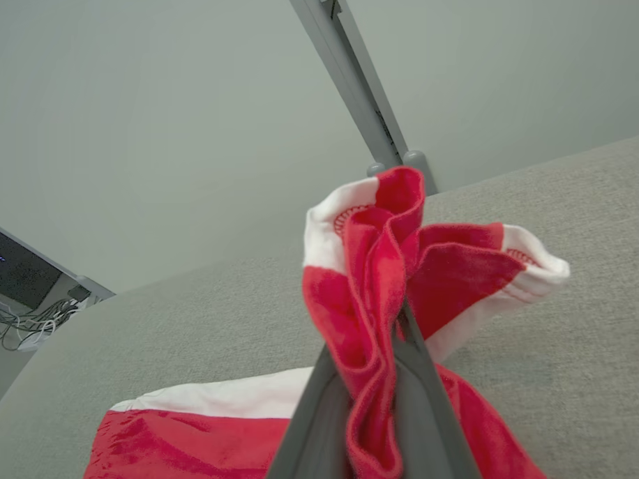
Looking at the spot at (x=481, y=292) and the spot at (x=475, y=50), the camera sits closer to the spot at (x=481, y=292).
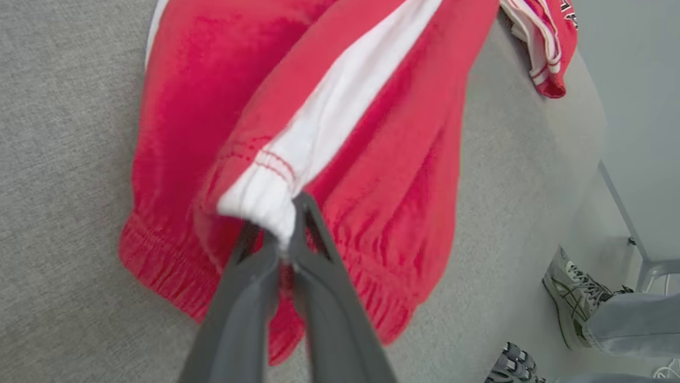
Looking at the spot at (x=130, y=338) and the spot at (x=674, y=228), the camera sits closer to the spot at (x=130, y=338).
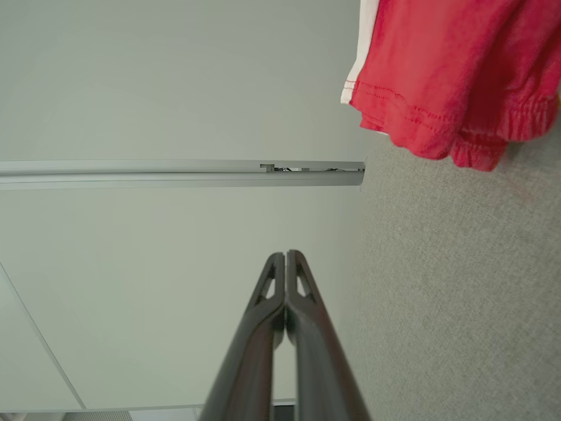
Looking at the spot at (x=365, y=45) and the spot at (x=76, y=306), the camera sits closer to the spot at (x=365, y=45).
